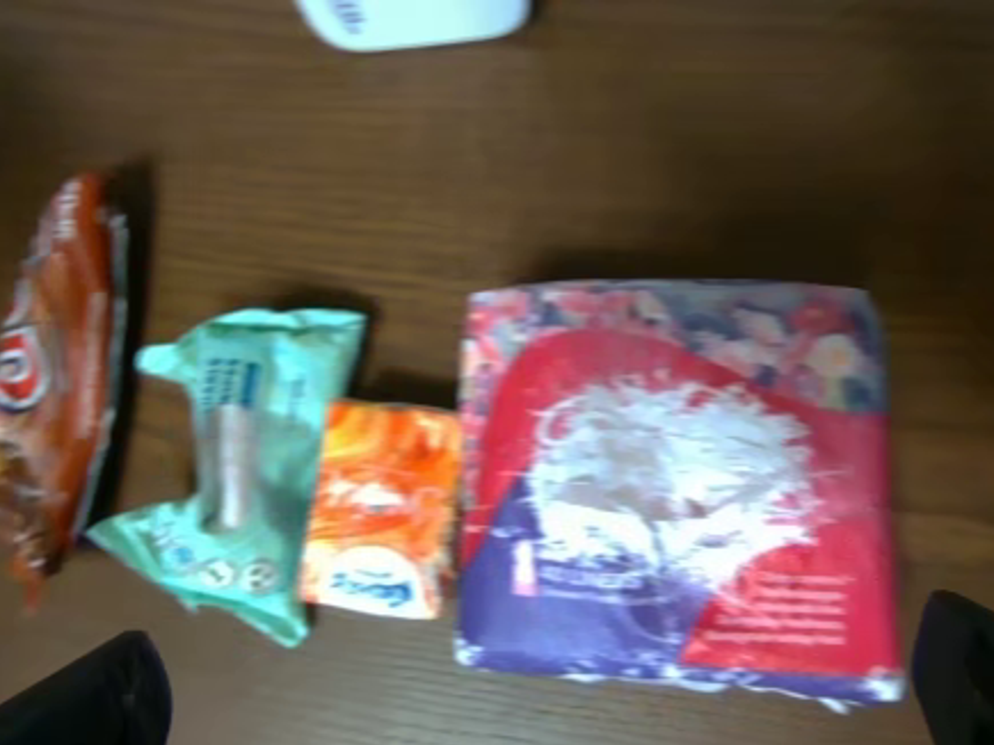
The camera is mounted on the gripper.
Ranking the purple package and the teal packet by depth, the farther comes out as the teal packet.
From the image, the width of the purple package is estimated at 4.8 in.
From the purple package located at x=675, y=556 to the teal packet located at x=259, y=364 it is 6.3 in.
